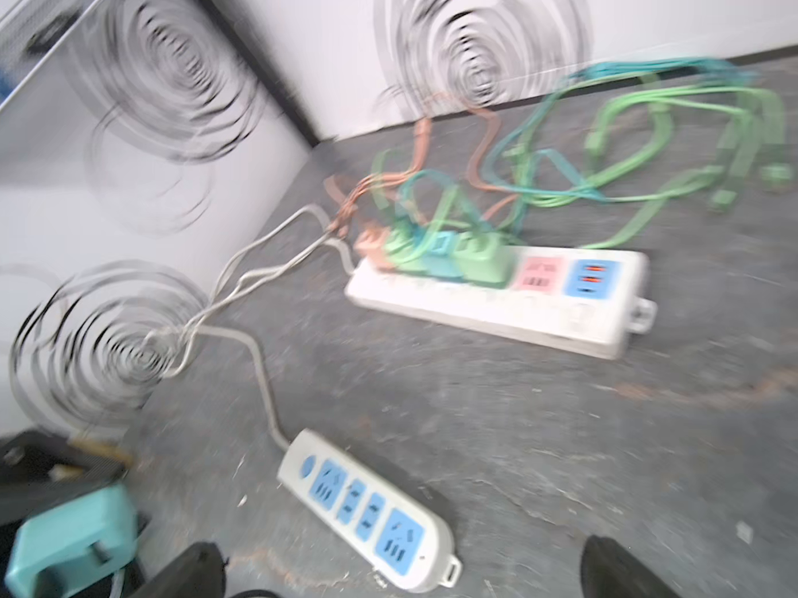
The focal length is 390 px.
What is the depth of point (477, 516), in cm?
29.6
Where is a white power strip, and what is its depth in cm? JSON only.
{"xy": [399, 535], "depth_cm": 29.1}
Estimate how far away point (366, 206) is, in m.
0.594
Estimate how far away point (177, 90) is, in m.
0.683
